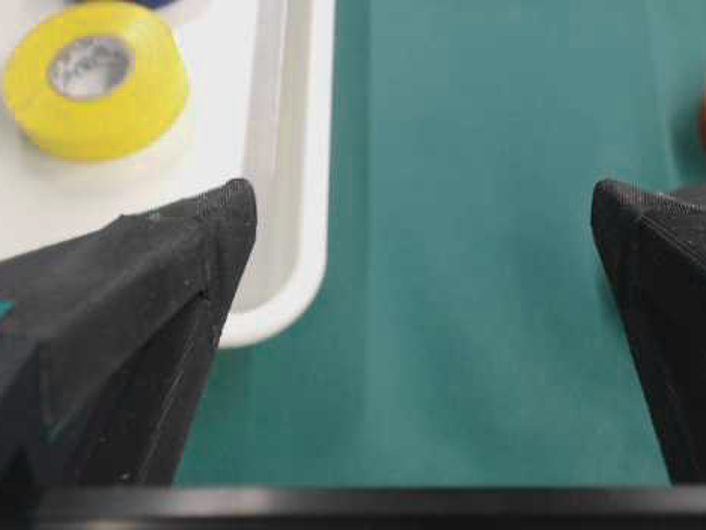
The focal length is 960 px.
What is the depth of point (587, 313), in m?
0.364
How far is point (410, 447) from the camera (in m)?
0.338
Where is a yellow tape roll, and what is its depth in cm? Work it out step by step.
Pixel: (95, 79)
Opposite edges: (12, 115), (177, 49)
Size in pixels = √((177 − 12)² + (115 − 49)²) = 178 px
True size ≈ 7.3 cm
Distance from the camera = focal length × true size ÷ size in pixels = 960 × 7.3 ÷ 178 = 39.4 cm
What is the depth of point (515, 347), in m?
0.358
